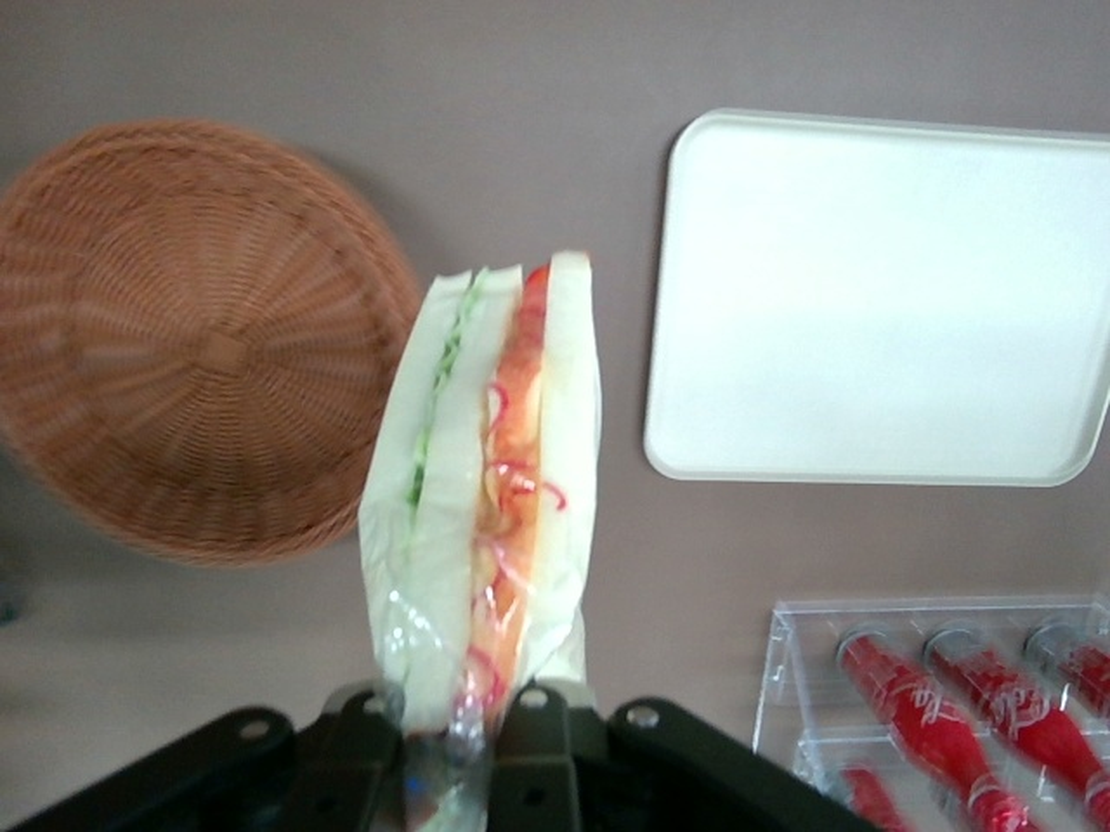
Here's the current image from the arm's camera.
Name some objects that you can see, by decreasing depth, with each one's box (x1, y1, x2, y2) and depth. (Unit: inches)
red bottle: [834, 763, 912, 832]; 24.1 in
clear plastic container: [753, 596, 1110, 832]; 23.8 in
red bottle: [1025, 622, 1110, 718]; 23.1 in
red bottle: [924, 629, 1110, 832]; 20.5 in
white rectangular tray: [645, 111, 1110, 485]; 19.9 in
red bottle: [838, 631, 1039, 832]; 19.6 in
brown wicker basket: [0, 121, 418, 565]; 18.6 in

